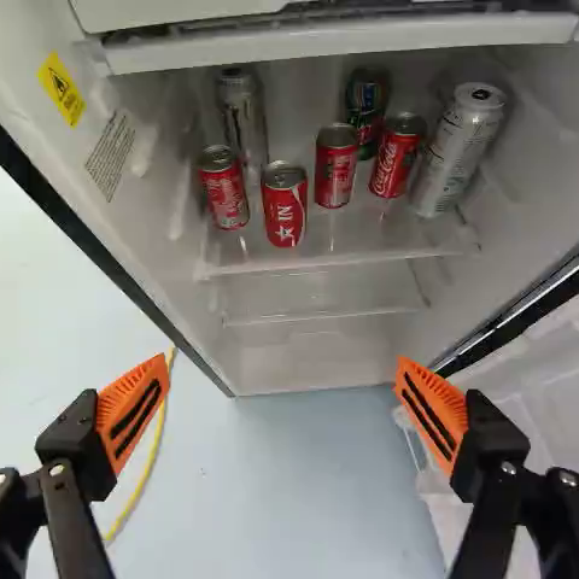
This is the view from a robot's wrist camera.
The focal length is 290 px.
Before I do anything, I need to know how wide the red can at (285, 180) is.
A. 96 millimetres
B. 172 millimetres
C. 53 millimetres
C
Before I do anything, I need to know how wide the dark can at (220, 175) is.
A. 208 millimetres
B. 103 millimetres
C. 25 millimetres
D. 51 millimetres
D
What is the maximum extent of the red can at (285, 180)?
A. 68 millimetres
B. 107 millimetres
B
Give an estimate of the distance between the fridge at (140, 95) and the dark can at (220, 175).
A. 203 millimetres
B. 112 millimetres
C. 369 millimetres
B
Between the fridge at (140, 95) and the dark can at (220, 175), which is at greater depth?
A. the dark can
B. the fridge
A
